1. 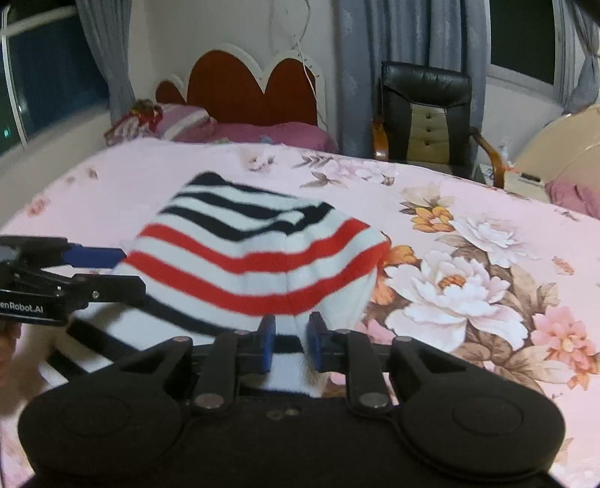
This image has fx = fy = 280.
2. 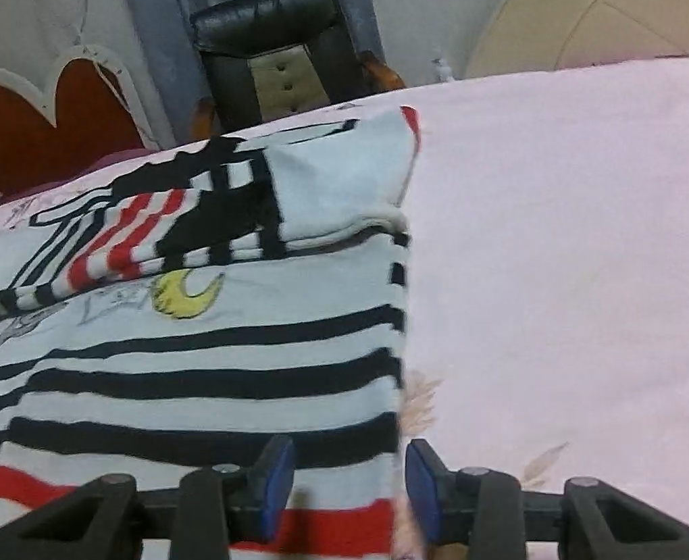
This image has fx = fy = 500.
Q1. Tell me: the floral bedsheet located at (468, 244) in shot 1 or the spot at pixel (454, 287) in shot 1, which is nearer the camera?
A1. spot at pixel (454, 287) in shot 1

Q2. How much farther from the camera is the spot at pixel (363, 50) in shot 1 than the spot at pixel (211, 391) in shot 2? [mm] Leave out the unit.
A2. 863

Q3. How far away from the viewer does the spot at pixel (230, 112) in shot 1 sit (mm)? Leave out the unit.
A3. 1626

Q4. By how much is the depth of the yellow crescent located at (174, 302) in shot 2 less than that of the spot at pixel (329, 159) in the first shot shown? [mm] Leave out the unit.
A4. 153

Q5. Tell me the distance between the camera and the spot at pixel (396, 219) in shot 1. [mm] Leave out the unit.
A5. 328

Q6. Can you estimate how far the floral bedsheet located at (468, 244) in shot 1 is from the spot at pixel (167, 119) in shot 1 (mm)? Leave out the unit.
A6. 1598

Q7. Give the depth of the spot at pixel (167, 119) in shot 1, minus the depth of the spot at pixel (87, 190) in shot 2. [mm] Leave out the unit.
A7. 805

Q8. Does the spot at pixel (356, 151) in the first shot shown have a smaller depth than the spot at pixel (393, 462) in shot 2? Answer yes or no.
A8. No

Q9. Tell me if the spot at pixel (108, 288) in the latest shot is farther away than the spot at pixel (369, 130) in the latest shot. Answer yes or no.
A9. No

